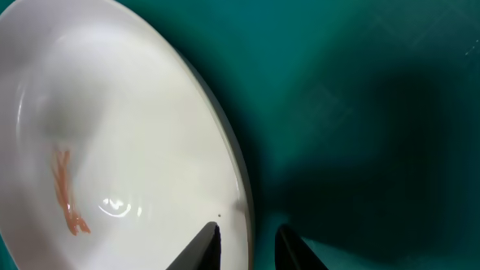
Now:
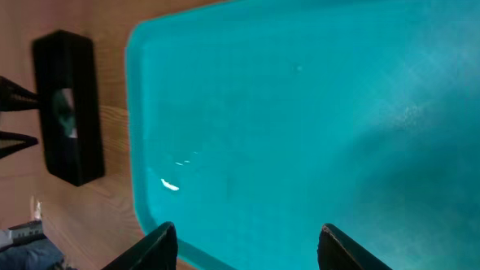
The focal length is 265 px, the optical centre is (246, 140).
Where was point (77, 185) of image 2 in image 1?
out of view
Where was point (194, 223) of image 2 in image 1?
out of view
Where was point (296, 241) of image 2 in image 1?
out of view
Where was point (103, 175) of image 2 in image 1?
out of view
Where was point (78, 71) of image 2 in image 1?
out of view
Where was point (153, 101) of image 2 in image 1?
out of view
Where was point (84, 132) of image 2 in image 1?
out of view
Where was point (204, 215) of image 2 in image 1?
out of view
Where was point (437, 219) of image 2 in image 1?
out of view
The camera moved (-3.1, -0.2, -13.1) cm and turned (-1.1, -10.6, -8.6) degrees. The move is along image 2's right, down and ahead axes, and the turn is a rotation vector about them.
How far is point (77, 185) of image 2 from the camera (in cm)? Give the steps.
Same point in image 1: out of view, so can't triangulate
Depth by eye ≈ 46.9 cm
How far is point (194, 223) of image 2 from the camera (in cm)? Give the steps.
Same point in image 1: out of view, so can't triangulate
Depth by eye ≈ 34.8 cm
